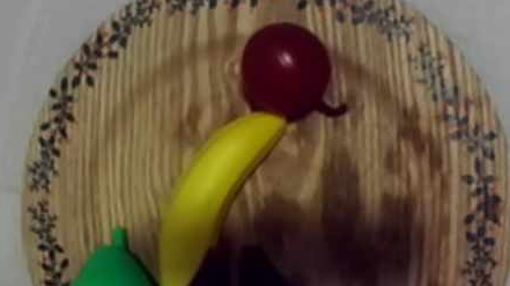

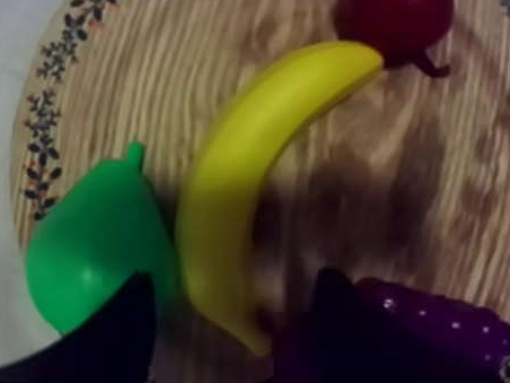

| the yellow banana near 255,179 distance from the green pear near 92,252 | 0.08 meters |
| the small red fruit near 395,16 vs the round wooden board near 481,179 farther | The round wooden board |
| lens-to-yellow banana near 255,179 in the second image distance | 0.19 meters |
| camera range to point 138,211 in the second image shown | 0.19 meters |
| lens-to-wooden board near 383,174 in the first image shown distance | 0.27 meters |
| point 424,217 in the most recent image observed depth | 0.21 meters |
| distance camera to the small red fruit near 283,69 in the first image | 0.24 meters |
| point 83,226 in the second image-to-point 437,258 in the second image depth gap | 0.03 meters |
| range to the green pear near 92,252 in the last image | 0.17 meters |
